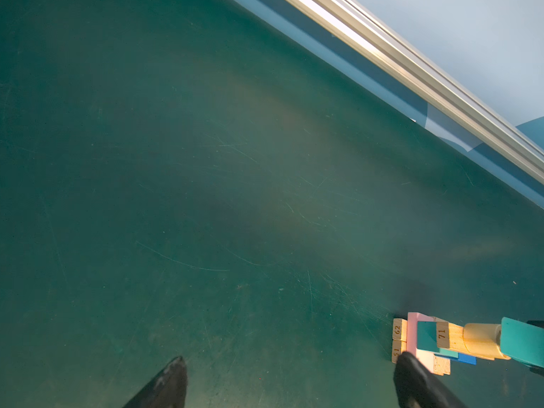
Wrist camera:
<question>How far from the camera would you say the teal cube at (427, 336) is?</question>
<answer>Somewhere near 9.6 inches.</answer>
<question>how far apart the base bars at (399, 329) and the teal cube at (427, 336)</question>
<answer>approx 1.3 inches</answer>
<question>Can you tell me whether the cylinder at (482, 340) or the base bars at (399, 329) is closer to the camera?</question>
<answer>the cylinder</answer>
<question>The surface at (152, 129) — depth?</question>
<answer>The surface at (152, 129) sits about 10.4 inches away.</answer>
<question>If you measured from the camera, how much farther would the surface at (539, 138) be than the surface at (303, 250)?</question>
<answer>By about 5.1 inches.</answer>
<question>The surface at (117, 27) further away than the surface at (191, 250)? (yes/no)</question>
<answer>Yes.</answer>
